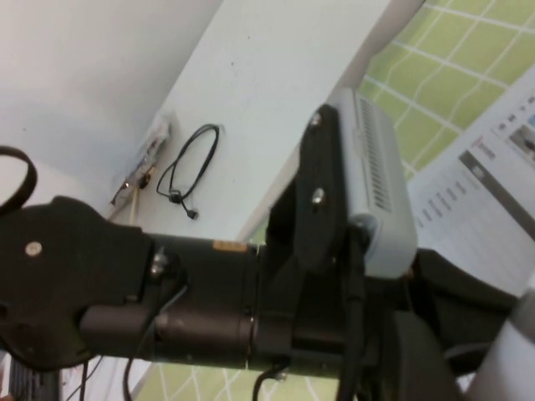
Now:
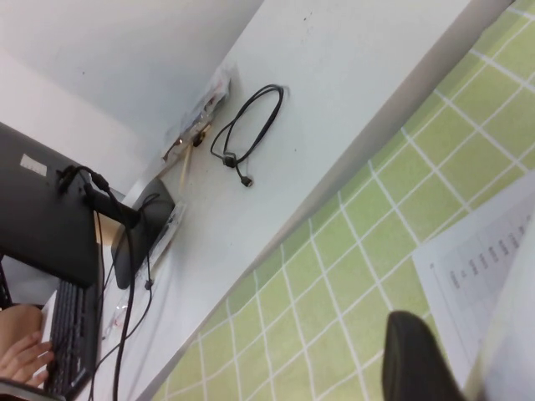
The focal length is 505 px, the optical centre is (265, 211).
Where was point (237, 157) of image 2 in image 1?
[182, 193]
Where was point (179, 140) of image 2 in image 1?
[125, 184]
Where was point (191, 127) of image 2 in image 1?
[136, 170]
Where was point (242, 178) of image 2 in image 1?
[188, 212]
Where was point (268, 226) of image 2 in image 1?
hidden
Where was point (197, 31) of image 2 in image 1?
[135, 80]
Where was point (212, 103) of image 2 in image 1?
[154, 146]
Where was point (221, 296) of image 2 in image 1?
hidden
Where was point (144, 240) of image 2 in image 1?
hidden
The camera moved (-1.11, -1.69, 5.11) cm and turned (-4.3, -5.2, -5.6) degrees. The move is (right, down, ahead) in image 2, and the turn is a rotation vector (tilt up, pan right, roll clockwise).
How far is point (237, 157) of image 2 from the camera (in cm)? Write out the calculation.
In image 1: (182, 193)
Lens distortion: small
Without the rotation = (182, 193) rotated by (4.3, 5.2, 5.6) degrees = (232, 150)
Parallax in y = 150 - 157 = -7 px, too small to triangulate
Estimated depth ≈ 73.3 cm
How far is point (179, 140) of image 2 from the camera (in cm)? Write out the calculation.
In image 1: (125, 184)
Lens distortion: small
Without the rotation = (125, 184) rotated by (4.3, 5.2, 5.6) degrees = (177, 136)
Parallax in y = 136 - 140 = -4 px, too small to triangulate
Estimated depth ≈ 97.4 cm
